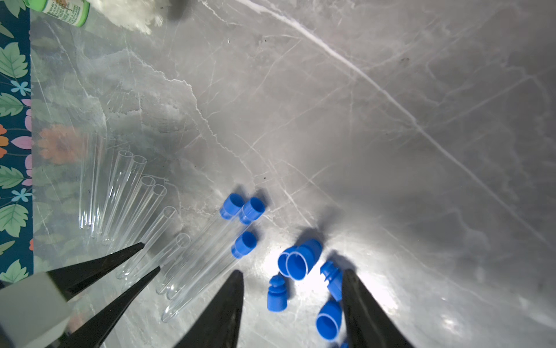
- What's the straight-line gap from fingertip to the test tube at column 246, row 242, in cm?
- 7.4 cm
- Please estimate the fingertips' distance from the blue stopper at column 309, row 250. Report lengths in cm.
- 3.2 cm
